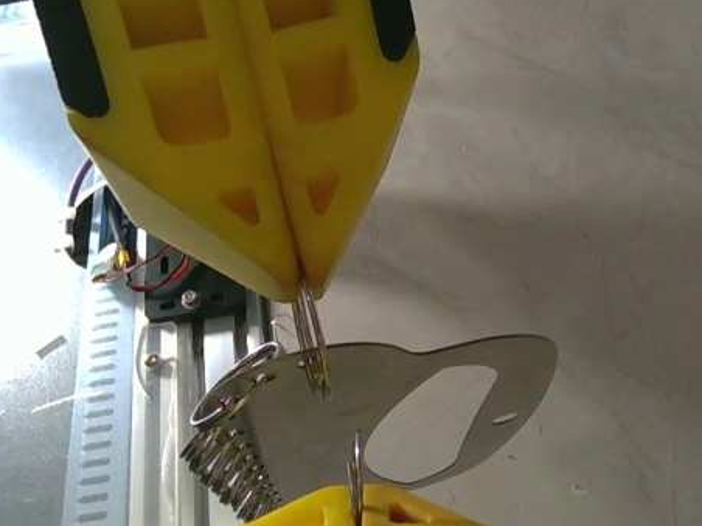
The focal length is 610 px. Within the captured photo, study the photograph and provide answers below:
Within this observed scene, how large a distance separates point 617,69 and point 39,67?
1.763 ft

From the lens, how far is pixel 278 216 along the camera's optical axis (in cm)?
8.8

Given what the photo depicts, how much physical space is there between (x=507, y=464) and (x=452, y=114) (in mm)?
295

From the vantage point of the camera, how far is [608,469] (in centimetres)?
34.4

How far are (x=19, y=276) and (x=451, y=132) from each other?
356 millimetres

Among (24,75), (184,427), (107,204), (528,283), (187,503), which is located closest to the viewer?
(187,503)

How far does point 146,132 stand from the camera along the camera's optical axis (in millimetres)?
83

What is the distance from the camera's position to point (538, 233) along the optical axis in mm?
442

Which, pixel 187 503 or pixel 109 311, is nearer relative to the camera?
pixel 187 503

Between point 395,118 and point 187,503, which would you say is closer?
point 395,118

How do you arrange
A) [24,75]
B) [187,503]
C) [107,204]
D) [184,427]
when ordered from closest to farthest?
1. [187,503]
2. [184,427]
3. [107,204]
4. [24,75]

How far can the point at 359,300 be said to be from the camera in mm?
422

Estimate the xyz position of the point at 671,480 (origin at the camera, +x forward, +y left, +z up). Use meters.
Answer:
(0.338, -0.182, -0.123)

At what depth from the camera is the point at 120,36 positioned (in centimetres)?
8.2

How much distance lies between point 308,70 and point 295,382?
0.057m

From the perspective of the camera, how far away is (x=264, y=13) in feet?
0.282

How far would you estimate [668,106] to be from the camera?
0.504 m

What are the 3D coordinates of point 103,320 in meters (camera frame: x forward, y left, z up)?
(0.429, 0.176, -0.041)

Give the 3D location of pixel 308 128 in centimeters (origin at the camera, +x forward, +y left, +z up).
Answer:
(8.8, 0.6, 1.9)

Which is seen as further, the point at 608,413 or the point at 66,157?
the point at 66,157

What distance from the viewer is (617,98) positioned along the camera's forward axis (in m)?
0.513

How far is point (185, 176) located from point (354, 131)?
0.98 inches

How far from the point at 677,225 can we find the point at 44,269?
467 millimetres
